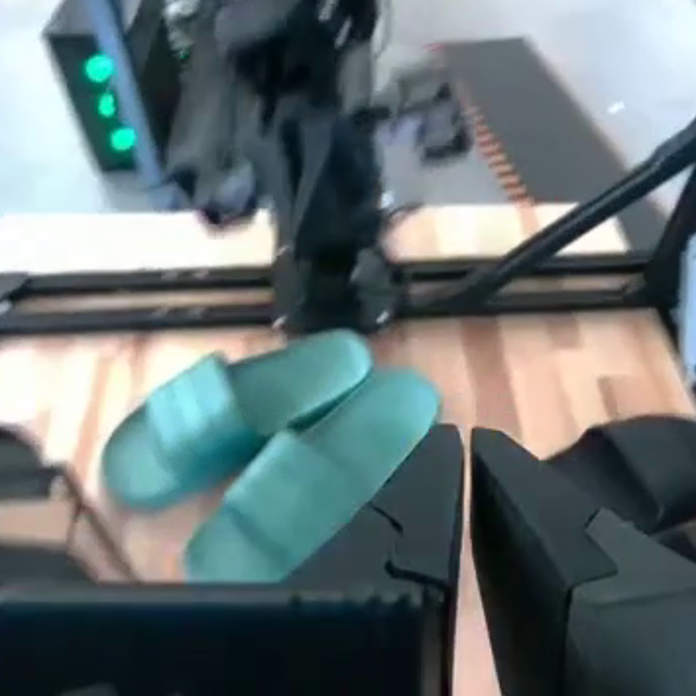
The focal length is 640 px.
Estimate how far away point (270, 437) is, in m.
0.569
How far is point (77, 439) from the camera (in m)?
0.593
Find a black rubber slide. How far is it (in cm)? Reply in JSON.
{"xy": [655, 466], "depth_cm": 53.3}
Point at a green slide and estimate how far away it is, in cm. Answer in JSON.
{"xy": [205, 421], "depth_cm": 54.4}
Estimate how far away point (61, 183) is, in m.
2.132
